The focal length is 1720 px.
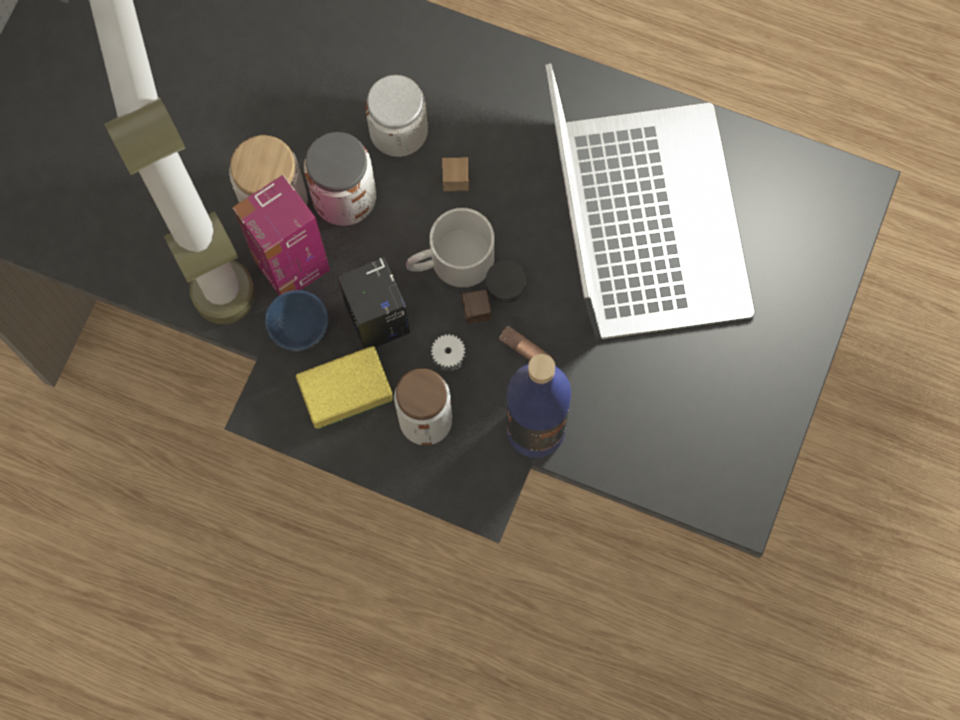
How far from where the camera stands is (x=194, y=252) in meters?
2.084

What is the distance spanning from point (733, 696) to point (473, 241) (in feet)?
3.591

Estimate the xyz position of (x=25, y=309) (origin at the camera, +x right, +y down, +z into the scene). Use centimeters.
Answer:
(-75.7, -8.4, 287.2)

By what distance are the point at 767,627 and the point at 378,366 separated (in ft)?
3.638

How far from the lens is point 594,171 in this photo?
2.330 m

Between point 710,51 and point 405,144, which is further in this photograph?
point 710,51

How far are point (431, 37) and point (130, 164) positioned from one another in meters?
0.619

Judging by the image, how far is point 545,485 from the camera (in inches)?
121.54

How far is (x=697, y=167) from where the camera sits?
233.0 cm

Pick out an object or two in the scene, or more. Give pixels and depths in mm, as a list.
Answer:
- box [374,304]: 2163 mm

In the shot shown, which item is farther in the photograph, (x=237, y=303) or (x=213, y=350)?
(x=213, y=350)

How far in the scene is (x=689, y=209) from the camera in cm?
231.4

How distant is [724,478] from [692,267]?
0.937ft

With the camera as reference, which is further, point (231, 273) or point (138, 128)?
point (231, 273)

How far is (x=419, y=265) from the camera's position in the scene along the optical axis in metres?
2.280

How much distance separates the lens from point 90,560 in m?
3.058

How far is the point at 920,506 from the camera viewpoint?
3070 mm

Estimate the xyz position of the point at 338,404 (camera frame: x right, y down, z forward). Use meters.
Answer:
(-0.182, 0.057, 2.215)
